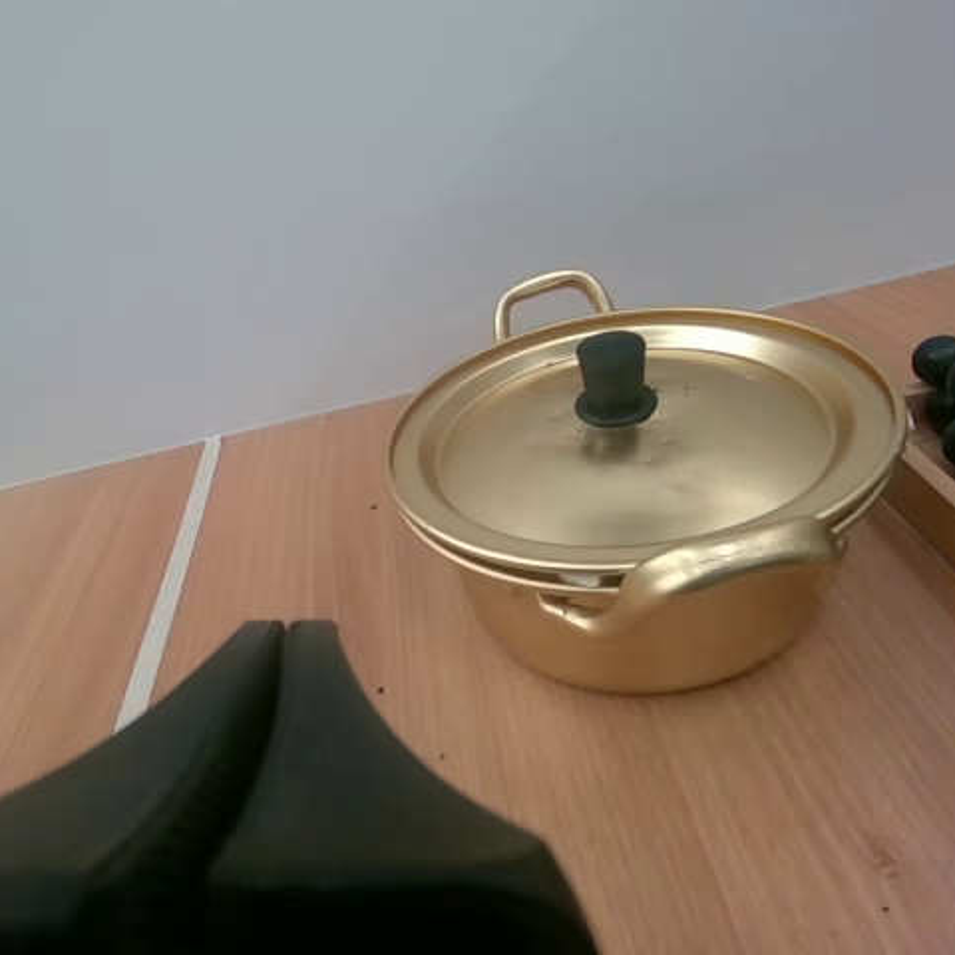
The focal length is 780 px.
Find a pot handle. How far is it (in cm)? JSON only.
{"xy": [794, 546], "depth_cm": 18.0}
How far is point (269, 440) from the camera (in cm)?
49.1
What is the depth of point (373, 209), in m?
0.434
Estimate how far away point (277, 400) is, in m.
0.500
